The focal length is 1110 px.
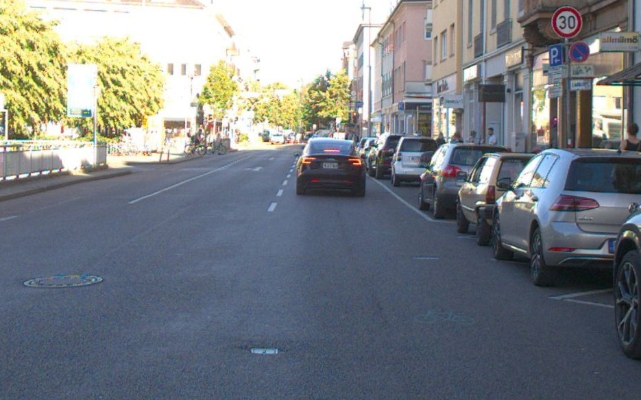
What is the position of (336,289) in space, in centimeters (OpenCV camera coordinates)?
(15, 82, 1079)

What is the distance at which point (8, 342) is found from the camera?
25.7 ft

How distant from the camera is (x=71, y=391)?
6.47 meters

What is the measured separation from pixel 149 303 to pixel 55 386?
316cm

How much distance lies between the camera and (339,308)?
31.9ft

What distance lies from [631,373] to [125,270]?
20.3 feet

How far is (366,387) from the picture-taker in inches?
263

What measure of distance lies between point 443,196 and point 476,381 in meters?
15.2

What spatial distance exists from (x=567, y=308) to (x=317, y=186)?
21037 mm

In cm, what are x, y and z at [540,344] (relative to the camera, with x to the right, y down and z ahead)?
(163, 102, 833)

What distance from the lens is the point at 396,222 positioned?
774 inches

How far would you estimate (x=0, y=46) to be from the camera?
5144 centimetres

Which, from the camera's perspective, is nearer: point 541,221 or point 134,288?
point 134,288

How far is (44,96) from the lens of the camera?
5594 centimetres

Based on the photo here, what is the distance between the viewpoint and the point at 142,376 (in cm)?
684

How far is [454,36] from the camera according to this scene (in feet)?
184

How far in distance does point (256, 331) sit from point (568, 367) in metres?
2.41

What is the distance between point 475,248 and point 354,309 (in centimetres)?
596

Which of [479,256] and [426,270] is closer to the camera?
[426,270]

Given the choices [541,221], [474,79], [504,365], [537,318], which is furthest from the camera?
[474,79]

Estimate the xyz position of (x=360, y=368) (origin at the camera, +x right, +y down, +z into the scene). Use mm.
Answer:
(261, 1039, 7231)

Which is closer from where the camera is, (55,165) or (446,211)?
(446,211)

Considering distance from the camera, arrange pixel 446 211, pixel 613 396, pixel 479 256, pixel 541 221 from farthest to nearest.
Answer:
pixel 446 211
pixel 479 256
pixel 541 221
pixel 613 396
